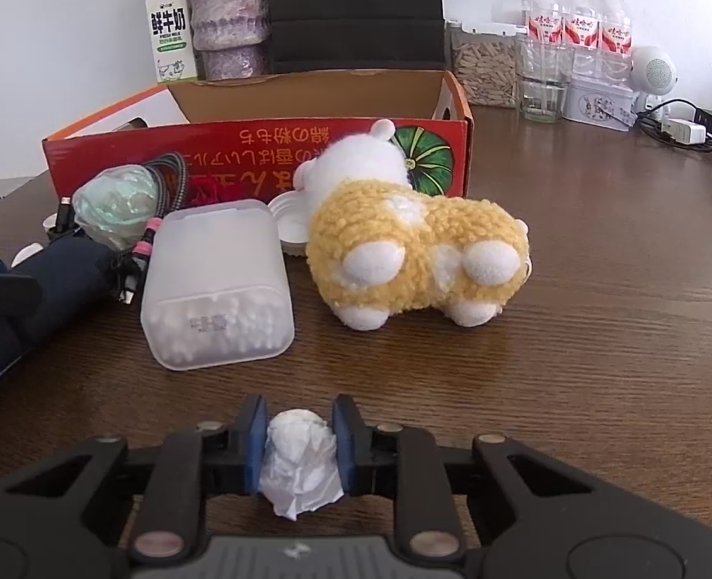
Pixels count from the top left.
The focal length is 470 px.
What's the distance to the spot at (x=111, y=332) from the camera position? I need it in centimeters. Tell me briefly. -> The distance between the lens and the spot at (x=111, y=332) is 22.1 centimeters.
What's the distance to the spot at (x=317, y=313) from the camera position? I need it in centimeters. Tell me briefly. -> The distance between the lens and the spot at (x=317, y=313) is 23.3 centimeters.
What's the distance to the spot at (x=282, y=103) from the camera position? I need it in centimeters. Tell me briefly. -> The distance between the lens and the spot at (x=282, y=103) is 49.0 centimeters.
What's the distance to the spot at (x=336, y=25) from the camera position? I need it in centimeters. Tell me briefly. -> The distance between the lens and the spot at (x=336, y=25) is 60.1 centimeters.
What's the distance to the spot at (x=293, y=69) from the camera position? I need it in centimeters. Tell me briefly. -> The distance between the lens and the spot at (x=293, y=69) is 64.6 centimeters.
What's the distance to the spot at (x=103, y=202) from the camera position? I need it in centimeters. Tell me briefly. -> The distance between the lens and the spot at (x=103, y=202) is 24.7 centimeters.
